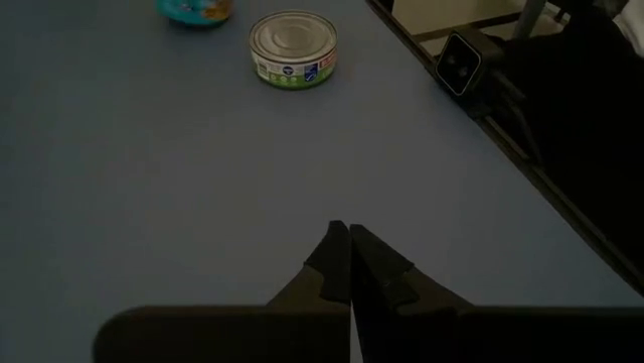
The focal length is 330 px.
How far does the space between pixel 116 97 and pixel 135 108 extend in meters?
0.027

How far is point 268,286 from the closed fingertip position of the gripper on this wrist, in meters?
0.126

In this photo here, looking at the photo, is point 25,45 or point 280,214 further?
point 25,45

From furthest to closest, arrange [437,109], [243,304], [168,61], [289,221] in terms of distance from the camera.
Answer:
1. [168,61]
2. [437,109]
3. [289,221]
4. [243,304]

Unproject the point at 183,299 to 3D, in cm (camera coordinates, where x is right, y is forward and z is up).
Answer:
(-9.1, 20.9, -7.4)

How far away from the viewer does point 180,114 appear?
0.971 ft

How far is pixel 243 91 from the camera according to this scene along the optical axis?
315mm

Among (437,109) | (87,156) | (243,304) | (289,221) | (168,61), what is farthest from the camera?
(168,61)

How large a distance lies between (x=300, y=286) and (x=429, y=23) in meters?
2.325

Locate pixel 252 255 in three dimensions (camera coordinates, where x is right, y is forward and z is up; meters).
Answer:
(-0.050, 0.227, -0.050)

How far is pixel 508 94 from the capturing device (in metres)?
0.276

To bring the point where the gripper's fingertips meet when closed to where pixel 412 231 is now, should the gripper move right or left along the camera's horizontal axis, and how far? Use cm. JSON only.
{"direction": "right", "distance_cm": 5.5}

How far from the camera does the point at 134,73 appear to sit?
32.5cm

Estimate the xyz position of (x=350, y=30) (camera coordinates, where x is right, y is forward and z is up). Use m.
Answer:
(0.031, 0.374, 0.177)

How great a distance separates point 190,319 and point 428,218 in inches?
9.13

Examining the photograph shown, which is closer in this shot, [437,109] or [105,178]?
[105,178]

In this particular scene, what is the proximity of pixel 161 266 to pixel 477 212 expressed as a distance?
0.234 meters

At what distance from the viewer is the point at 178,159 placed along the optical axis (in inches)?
10.60

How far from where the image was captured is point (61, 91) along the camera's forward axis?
1.011ft

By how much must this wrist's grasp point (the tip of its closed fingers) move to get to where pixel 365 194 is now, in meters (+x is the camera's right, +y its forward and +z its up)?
(0.023, 0.147, 0.011)

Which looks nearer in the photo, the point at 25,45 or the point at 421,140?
the point at 421,140

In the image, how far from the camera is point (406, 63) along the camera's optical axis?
0.345 m

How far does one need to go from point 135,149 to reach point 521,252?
31.5 centimetres

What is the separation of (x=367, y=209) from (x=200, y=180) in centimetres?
13.3

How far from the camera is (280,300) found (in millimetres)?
59

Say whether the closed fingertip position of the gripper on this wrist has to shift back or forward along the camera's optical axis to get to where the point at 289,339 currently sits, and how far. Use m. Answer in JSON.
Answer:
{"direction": "back", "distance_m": 0.073}

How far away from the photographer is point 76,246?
8.89 inches
